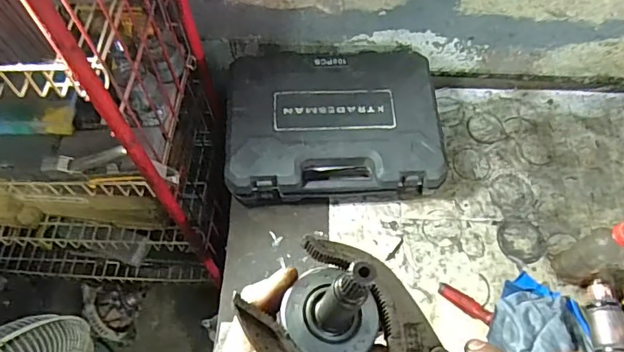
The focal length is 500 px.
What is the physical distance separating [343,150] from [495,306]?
35.4 cm

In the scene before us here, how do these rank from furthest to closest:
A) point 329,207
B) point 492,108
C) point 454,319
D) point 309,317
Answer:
point 492,108, point 329,207, point 454,319, point 309,317

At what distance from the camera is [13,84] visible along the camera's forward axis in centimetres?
55.5

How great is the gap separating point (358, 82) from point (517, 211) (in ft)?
1.200

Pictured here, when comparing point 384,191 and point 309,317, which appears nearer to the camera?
point 309,317

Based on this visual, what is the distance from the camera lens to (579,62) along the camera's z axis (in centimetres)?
99.6

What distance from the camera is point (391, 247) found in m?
0.835

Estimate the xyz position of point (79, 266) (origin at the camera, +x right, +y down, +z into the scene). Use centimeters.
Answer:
(-61.7, 24.0, 135.1)

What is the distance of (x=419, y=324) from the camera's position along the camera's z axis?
30.1cm

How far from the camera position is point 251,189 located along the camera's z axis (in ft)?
2.694

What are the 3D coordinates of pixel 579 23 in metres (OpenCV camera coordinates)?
(0.491, -0.281, 0.891)

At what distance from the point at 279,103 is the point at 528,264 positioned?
0.508 meters

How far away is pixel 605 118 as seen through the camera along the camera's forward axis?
0.963 metres

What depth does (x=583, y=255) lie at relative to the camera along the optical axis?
28.34 inches

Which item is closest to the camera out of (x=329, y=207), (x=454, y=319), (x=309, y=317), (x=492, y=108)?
(x=309, y=317)

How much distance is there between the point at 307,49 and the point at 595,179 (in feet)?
1.953

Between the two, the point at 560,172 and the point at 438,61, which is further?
the point at 438,61

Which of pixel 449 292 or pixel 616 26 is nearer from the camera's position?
pixel 449 292

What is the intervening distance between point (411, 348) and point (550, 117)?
808 millimetres

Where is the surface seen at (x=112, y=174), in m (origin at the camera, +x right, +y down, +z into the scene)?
(-0.300, -0.003, 0.761)

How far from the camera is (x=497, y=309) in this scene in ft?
2.584

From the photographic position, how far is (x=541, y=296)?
79.2 cm

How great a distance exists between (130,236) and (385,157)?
572 mm
